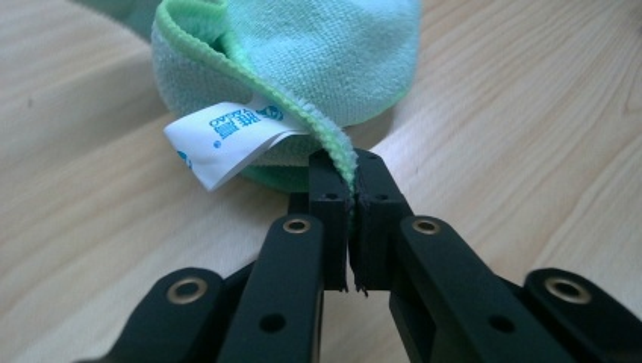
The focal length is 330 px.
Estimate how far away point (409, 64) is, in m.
0.161
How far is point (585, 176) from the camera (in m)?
0.171
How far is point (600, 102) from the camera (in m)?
0.196
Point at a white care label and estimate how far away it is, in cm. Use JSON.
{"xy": [221, 136], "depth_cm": 9.9}
